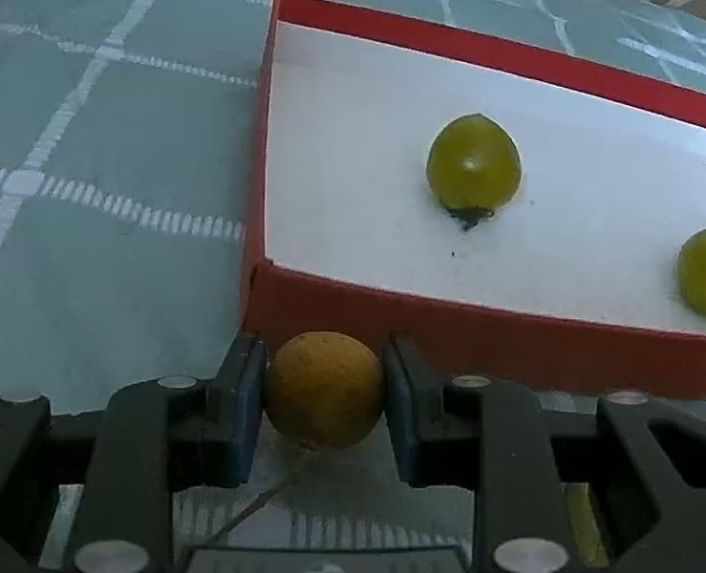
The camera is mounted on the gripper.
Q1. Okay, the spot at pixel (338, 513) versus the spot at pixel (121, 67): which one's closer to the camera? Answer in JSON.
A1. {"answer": "spot at pixel (338, 513)"}

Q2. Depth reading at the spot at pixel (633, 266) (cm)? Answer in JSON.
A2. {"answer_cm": 27.1}

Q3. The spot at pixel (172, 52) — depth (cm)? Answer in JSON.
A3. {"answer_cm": 30.8}

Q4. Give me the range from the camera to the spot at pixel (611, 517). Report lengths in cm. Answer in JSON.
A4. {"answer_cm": 8.9}

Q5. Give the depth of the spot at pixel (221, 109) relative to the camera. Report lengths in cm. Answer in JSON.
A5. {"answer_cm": 28.2}

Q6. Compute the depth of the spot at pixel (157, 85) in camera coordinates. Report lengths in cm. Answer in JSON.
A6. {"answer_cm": 28.2}

